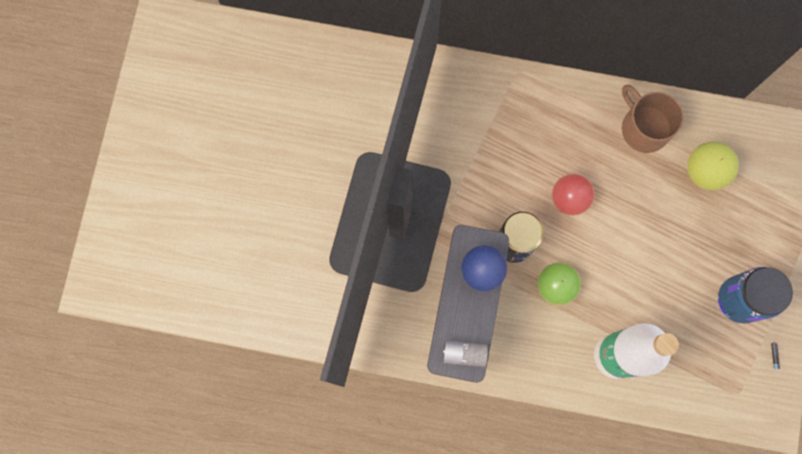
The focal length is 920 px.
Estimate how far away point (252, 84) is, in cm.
163.6
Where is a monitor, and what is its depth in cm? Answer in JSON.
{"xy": [388, 209], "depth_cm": 135.2}
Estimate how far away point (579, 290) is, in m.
1.521
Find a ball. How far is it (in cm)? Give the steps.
Pixel: (484, 268)
Opposite edges: (462, 268), (507, 268)
Size in the image = 507 - 462 = 45 px
Physical size ~ 6.4 cm
Depth = focal length * physical size / size in the image = 920 * 6.4 / 45 = 130.8 cm
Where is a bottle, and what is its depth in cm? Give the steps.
Pixel: (635, 351)
Opposite edges: (632, 326), (639, 375)
Size in the image = sqrt((639 - 632)**2 + (375 - 326)**2) = 49 px
Physical size ~ 7.1 cm
Depth = focal length * physical size / size in the image = 920 * 7.1 / 49 = 133.3 cm
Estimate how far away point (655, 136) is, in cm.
161.2
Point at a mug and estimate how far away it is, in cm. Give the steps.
Pixel: (651, 120)
Opposite edges: (623, 118), (683, 118)
Size in the image = 683 - 623 = 60 px
Physical size ~ 9.9 cm
Depth = focal length * physical size / size in the image = 920 * 9.9 / 60 = 151.8 cm
